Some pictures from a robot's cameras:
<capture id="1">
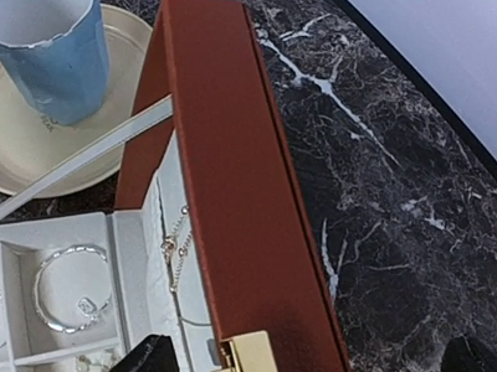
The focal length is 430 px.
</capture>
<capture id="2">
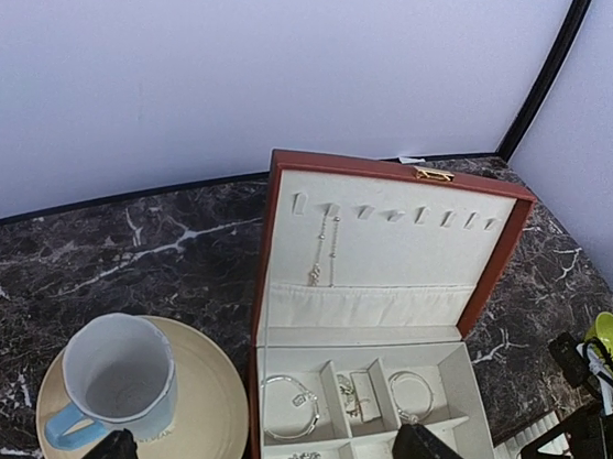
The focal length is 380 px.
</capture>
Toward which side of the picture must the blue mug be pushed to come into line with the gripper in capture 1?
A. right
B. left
A.
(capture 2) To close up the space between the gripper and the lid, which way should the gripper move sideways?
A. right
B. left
A.
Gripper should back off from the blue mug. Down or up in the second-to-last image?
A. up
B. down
B.
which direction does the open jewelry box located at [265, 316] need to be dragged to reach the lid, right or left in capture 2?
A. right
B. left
A.
